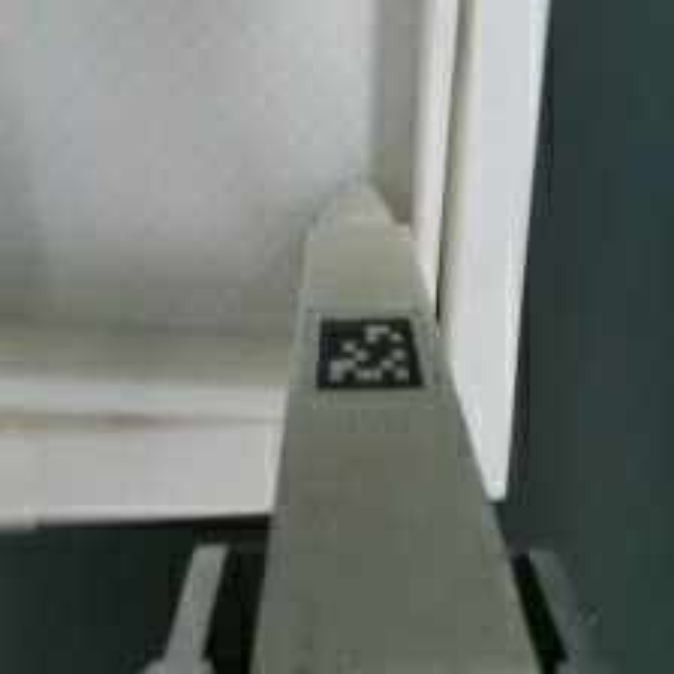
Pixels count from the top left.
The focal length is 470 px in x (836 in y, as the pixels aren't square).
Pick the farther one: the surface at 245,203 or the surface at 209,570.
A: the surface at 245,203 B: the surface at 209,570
A
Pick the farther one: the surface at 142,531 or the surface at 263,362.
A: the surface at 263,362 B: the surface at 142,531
B
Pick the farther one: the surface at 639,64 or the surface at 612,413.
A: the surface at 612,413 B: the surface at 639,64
A
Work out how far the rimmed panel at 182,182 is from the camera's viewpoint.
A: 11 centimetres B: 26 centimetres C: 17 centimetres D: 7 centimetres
C
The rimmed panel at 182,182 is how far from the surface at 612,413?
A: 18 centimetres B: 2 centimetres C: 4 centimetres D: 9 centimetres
A
